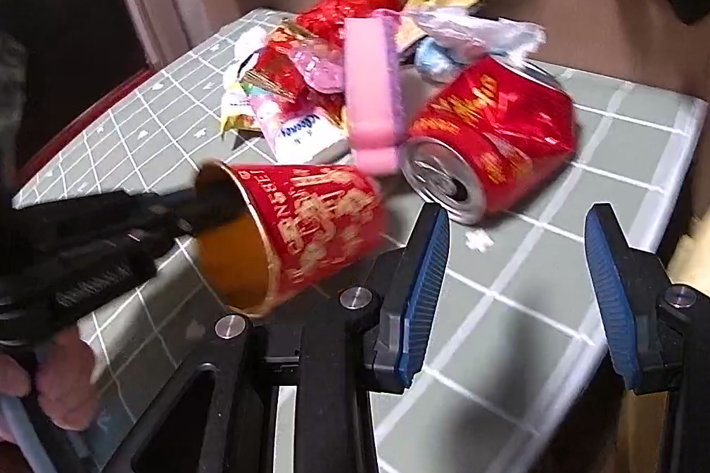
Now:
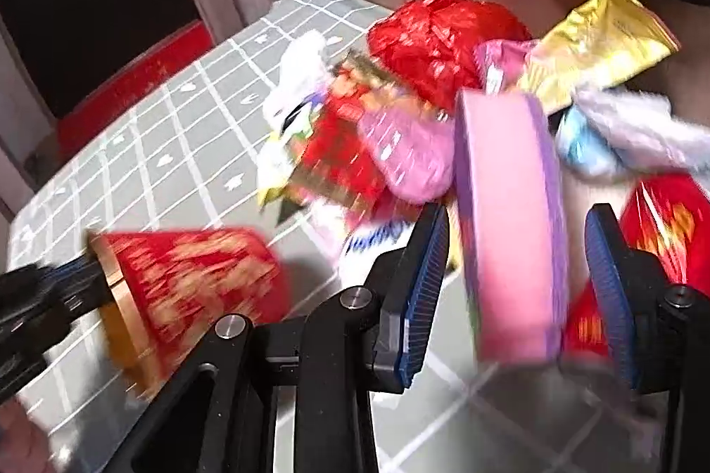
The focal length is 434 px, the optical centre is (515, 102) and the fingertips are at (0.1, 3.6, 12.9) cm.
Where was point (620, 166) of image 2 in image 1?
[453, 64]
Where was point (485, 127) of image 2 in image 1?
[352, 32]
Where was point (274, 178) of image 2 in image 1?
[232, 110]
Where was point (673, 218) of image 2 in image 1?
[482, 84]
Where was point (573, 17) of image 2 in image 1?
out of view
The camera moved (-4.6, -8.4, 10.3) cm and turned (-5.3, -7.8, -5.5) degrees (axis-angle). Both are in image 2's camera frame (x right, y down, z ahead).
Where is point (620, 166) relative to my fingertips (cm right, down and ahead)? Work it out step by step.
Same point in image 1: (453, 64)
Lens distortion: small
Corrected for the turn = (453, 64) rotated by (5.3, 7.8, 5.5) degrees = (518, 21)
Disparity in y = 21 − 166 = -145 px
Pixels from centre = 21 − 102 = -81 px
Depth = (focal length × move down − pixels from centre × move ahead) ÷ disparity = (434 × (-8.4) − (-81) × 10.3) ÷ (-145) = (-3645.6 − (-834.3)) ÷ (-145) = -2811.3 ÷ (-145) = 19.4 cm
Right of the camera ≈ 4.8 cm
Down from the camera ≈ 3.0 cm
Offset = (right, down, depth) − fingertips = (4.8, 3.0, 19.4) − (0.1, 3.6, 12.9) = (4.7, -0.6, 6.5) cm
Between the fingers? no
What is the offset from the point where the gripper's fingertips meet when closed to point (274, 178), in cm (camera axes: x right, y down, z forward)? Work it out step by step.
Same point in image 1: (232, 110)
Lens distortion: too large to triangulate
Depth ≈ 21.5 cm
Right of the camera ≈ -13.7 cm
Down from the camera ≈ 4.3 cm
Offset = (right, down, depth) − fingertips = (-13.7, 4.3, 21.5) − (0.1, 3.6, 12.9) = (-13.8, 0.7, 8.6) cm
Between the fingers? no
